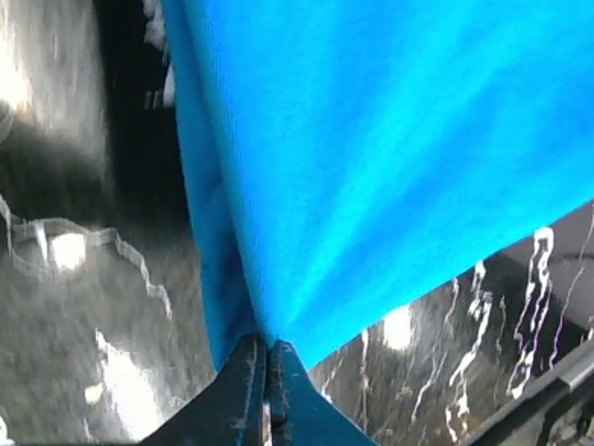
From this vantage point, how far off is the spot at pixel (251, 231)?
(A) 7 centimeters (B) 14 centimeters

(B)

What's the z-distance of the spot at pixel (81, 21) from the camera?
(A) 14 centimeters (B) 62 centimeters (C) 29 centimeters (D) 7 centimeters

(A)

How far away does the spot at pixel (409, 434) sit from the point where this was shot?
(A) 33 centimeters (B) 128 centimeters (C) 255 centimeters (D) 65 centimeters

(A)

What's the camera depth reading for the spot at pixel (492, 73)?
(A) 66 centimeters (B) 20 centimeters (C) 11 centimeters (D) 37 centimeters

(B)

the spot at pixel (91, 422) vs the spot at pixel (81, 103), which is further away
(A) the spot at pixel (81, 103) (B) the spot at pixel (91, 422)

(B)

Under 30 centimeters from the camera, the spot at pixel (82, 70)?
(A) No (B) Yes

(B)

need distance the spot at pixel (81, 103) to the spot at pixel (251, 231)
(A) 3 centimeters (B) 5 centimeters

(B)

